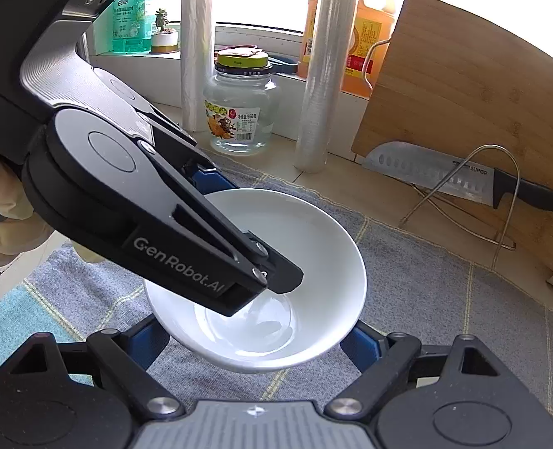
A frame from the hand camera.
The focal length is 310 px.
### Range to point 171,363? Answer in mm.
Close to 213mm.

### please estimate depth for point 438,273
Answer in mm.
Maybe 317mm.

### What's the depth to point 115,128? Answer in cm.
9.0cm from the camera.

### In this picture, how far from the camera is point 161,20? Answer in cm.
Somewhere near 52.1cm.

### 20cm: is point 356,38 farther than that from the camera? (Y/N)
Y

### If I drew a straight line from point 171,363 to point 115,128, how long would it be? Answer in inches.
approx 7.4in

